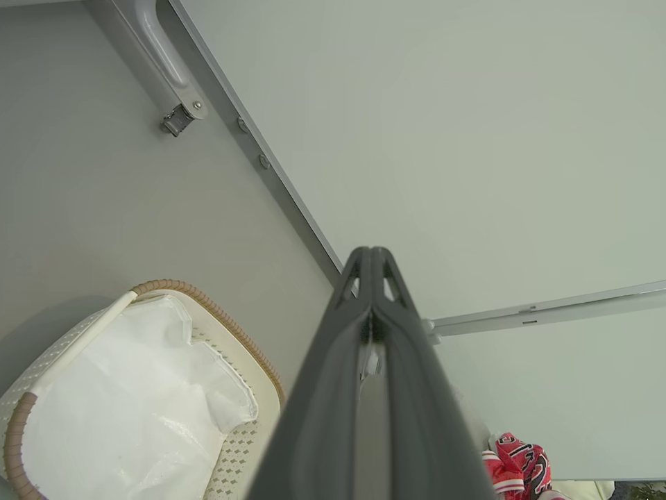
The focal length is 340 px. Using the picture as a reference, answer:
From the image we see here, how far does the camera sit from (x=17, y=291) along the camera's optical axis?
0.407 m

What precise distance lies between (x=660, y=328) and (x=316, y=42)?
40.45 inches

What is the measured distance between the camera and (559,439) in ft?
3.734

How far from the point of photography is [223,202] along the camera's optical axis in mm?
707

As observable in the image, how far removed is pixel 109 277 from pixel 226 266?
210 mm

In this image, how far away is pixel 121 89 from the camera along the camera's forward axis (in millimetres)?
571

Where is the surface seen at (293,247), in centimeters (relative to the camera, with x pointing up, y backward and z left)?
(0.8, -86.7, 9.7)

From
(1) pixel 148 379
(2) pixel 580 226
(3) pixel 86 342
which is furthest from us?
(2) pixel 580 226

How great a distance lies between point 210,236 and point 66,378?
339mm

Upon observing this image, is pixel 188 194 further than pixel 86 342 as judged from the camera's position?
Yes

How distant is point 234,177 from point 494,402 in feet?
3.510

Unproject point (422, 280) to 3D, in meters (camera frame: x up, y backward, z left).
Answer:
(-0.077, -0.859, -0.233)

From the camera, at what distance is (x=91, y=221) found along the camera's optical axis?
0.492 meters

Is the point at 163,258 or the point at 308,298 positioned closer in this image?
the point at 163,258

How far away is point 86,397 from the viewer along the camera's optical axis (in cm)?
38.3

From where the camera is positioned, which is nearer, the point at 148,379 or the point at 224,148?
the point at 148,379

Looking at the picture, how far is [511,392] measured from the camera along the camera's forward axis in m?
1.045

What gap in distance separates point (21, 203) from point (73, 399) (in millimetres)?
249

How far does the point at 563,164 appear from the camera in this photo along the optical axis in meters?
0.594

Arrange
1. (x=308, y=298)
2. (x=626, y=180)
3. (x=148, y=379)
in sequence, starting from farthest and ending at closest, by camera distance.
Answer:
(x=308, y=298) > (x=626, y=180) > (x=148, y=379)

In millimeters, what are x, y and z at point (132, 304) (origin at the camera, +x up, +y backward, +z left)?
(-63, -409, 231)

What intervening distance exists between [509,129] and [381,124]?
0.238m

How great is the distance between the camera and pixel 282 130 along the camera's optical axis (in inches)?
27.90
